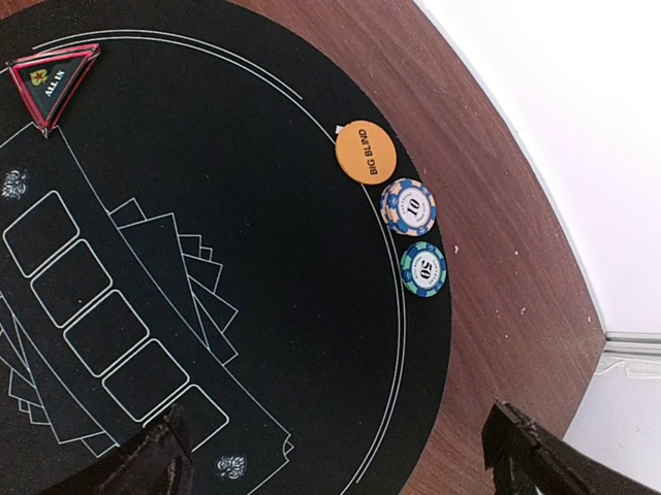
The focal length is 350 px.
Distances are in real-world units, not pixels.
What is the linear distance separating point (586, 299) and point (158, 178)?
0.487 m

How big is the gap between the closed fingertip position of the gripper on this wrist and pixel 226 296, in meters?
0.127

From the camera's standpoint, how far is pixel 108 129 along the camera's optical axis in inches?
6.87

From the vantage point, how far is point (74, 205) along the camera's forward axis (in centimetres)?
16.3

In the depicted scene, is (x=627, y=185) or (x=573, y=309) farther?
(x=573, y=309)

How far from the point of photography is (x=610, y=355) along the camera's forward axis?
0.423m

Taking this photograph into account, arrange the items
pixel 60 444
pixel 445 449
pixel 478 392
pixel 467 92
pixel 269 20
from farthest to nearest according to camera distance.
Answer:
1. pixel 467 92
2. pixel 478 392
3. pixel 445 449
4. pixel 269 20
5. pixel 60 444

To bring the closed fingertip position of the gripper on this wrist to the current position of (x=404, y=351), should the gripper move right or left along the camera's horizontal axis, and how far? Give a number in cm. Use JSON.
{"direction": "right", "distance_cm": 4.9}

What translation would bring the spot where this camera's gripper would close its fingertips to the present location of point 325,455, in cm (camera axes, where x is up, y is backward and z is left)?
(-9.1, -12.0, 0.8)

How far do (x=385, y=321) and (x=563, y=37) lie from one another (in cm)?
30.7

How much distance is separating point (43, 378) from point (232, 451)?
0.125 m

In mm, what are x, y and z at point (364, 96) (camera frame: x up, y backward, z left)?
(115, -254, -22)

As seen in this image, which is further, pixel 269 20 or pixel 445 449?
pixel 445 449

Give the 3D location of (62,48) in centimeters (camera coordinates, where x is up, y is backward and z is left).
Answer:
(13.2, -15.9, 18.4)

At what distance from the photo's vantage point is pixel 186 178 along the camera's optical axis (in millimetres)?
194

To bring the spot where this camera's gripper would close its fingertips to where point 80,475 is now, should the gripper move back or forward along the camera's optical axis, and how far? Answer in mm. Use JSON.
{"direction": "back", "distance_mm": 43}

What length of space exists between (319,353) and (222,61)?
207 millimetres

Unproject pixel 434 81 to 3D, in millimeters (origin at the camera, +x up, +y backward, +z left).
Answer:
(151, -292, -91)

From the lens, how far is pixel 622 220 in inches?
12.65

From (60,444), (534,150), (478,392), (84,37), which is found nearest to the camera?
(60,444)

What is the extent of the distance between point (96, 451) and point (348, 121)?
0.280 metres

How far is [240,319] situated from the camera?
0.200 metres

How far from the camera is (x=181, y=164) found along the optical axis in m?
0.193

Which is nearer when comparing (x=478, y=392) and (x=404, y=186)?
(x=404, y=186)

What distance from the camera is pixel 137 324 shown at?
0.174 meters

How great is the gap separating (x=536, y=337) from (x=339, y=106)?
300 millimetres

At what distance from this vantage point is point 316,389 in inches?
8.47
